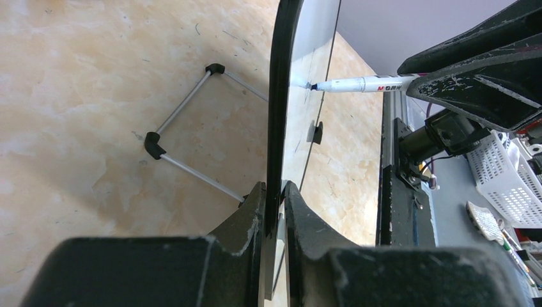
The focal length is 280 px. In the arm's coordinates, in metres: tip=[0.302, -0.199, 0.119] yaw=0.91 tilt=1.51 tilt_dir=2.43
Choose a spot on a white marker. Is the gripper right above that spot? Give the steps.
White marker: pixel (371, 83)
Going straight down, the gripper lands at: (201, 243)
Offset right in the image ≈ 0.036 m
Offset up in the image ≈ 0.060 m
Image right, in the arm's axes = (cos(yaw), sin(yaw)) = (cos(0.91), sin(0.91)) = (0.614, 0.790)
Image up, in the arm's axes = (-sin(yaw), cos(yaw)) = (-0.790, 0.614)
Move = offset right * image right + offset up * image up = 0.036 * (0.614, 0.790) + 0.060 * (-0.790, 0.614) = (-0.025, 0.065) m
Target = tip + move = (0.302, -0.199) + (-0.025, 0.065) = (0.277, -0.134) m
Distance to move = sqrt((-0.025)^2 + 0.065^2) = 0.070 m
Lined up (within 0.02 m)? 0.070 >= 0.02, so no
